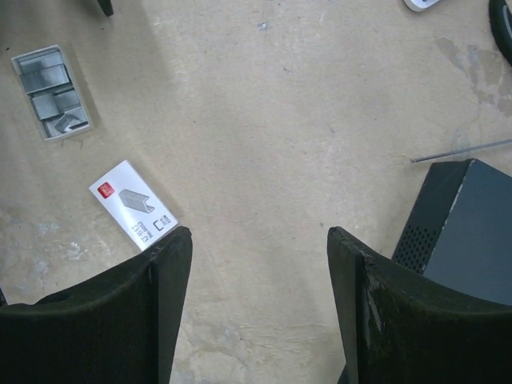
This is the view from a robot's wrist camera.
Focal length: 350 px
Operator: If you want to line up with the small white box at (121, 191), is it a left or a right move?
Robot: Left
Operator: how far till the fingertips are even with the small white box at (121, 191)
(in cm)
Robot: 6.2 cm
